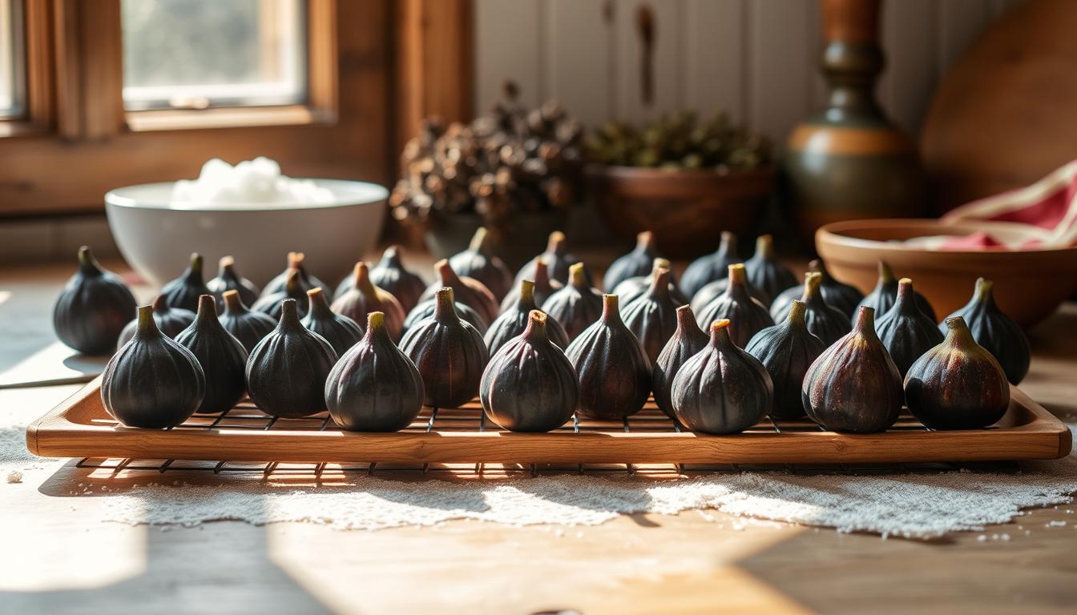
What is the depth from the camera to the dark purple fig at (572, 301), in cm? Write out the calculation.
Edge pixels: (542, 310), (588, 270)
Physical span across the line of sight ≈ 3.1 cm
Span in the image = √((588 - 542)² + (310 - 270)²) = 61 px
Focal length ≈ 2310 px
Distance = focal length × physical span / span in the image = 2310 × 3.1 / 61 = 117.4 cm
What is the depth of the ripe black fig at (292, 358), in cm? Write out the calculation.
Edge pixels: (292, 299), (292, 418)
Physical span across the line of sight ≈ 5.5 cm
Span in the image = 418 - 299 = 119 px
Distance = focal length × physical span / span in the image = 2310 × 5.5 / 119 = 106.8 cm
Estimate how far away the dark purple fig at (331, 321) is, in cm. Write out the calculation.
Edge pixels: (307, 292), (358, 341)
Physical span across the line of sight ≈ 3.4 cm
Span in the image = √((358 - 307)² + (341 - 292)²) = 71 px
Distance = focal length × physical span / span in the image = 2310 × 3.4 / 71 = 110.6 cm
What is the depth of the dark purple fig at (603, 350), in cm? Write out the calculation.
Edge pixels: (604, 295), (630, 416)
Physical span across the line of sight ≈ 5.8 cm
Span in the image = √((630 - 604)² + (416 - 295)²) = 124 px
Distance = focal length × physical span / span in the image = 2310 × 5.8 / 124 = 108.0 cm
